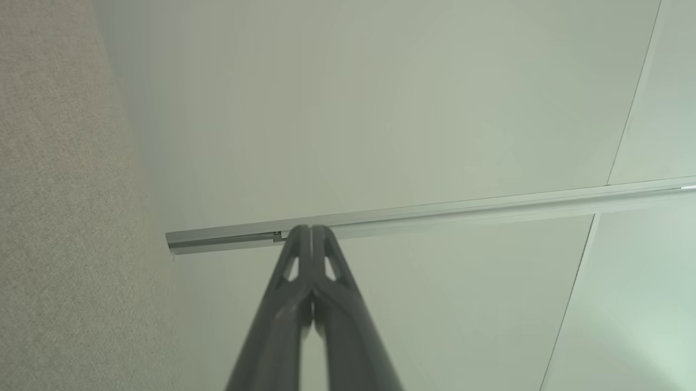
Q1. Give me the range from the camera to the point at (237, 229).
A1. I'd say 71.7cm.

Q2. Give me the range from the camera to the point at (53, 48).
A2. I'd say 22.1cm.

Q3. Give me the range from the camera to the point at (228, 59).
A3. I'd say 58.5cm.

